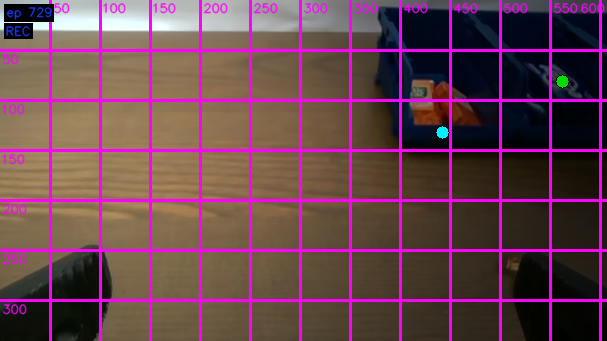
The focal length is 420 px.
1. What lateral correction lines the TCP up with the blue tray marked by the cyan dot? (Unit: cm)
Right by 10.5 cm.
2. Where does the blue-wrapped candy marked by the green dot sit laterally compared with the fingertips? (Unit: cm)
Right by 23.0 cm.
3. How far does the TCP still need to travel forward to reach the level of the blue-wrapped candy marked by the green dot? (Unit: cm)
Around 32.4 cm.
